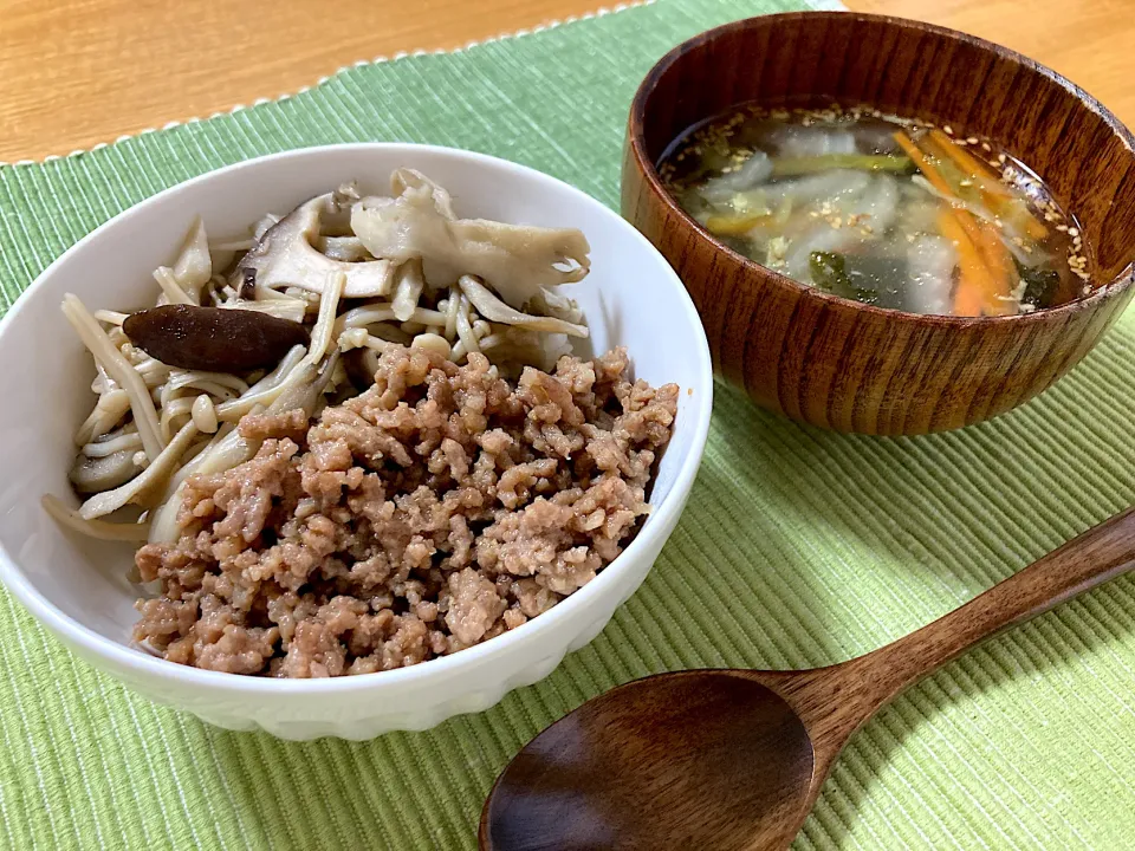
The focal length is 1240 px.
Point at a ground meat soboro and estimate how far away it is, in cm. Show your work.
Location: (404, 517)
Edges: (135, 630), (674, 413)
Apparent size = √((674 - 135)² + (630 - 413)²) = 581 px
Real size ≈ 9.7 cm
Depth = focal length × real size / apparent size = 1240 × 9.7 / 581 = 20.7 cm
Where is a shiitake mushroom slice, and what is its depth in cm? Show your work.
Location: (212, 336)
Edges: (122, 329), (306, 343)
Apparent size = √((306 - 122)² + (343 - 329)²) = 185 px
Real size ≈ 3.4 cm
Depth = focal length × real size / apparent size = 1240 × 3.4 / 185 = 22.8 cm
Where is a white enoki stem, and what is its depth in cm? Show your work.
Location: (117, 372)
Edges: (67, 293), (163, 448)
Apparent size = √((163 - 67)² + (448 - 293)²) = 182 px
Real size ≈ 3.4 cm
Depth = focal length × real size / apparent size = 1240 × 3.4 / 182 = 23.2 cm
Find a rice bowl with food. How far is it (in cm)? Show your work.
Location: (361, 439)
Edges: (44, 500), (673, 387)
Apparent size = √((673 - 44)² + (500 - 387)²) = 639 px
Real size ≈ 11.3 cm
Depth = focal length × real size / apparent size = 1240 × 11.3 / 639 = 21.9 cm
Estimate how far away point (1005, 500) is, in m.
0.262
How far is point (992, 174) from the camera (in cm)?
29.6
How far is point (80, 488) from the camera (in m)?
0.228
